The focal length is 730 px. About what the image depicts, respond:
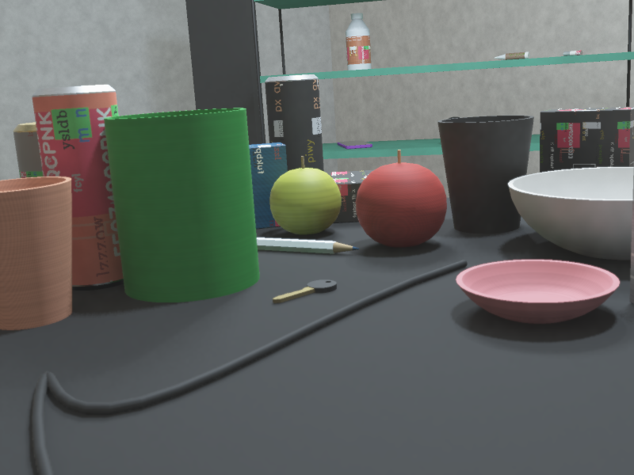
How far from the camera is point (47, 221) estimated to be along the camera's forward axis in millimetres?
408

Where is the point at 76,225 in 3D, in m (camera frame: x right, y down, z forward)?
(-0.157, -0.008, 0.477)

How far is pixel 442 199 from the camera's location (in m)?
0.54

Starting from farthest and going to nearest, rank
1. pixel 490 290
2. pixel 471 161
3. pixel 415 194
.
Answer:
1. pixel 471 161
2. pixel 415 194
3. pixel 490 290

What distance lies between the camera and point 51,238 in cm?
41.3

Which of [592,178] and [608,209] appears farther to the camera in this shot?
[592,178]

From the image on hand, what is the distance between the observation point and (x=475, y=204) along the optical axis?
1.901ft

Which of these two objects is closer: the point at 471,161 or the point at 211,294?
the point at 211,294

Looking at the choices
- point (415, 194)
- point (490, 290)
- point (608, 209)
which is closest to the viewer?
point (490, 290)

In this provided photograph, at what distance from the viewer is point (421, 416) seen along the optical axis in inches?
11.03

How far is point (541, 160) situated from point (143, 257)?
0.39 meters

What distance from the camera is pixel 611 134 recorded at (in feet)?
2.07

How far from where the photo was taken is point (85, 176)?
18.57 inches

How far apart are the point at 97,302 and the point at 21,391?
0.14 metres

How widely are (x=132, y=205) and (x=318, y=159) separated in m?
0.31

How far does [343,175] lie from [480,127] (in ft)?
0.61

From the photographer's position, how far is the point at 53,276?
0.42 m

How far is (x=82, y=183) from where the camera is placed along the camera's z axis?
472 millimetres

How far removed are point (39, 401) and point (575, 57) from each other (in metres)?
1.55

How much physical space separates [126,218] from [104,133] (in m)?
0.06

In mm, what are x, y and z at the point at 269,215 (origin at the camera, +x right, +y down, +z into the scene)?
(-43, -20, 661)

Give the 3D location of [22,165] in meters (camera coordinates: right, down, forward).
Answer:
(-0.213, -0.053, 0.530)

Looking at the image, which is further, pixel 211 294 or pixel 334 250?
pixel 334 250
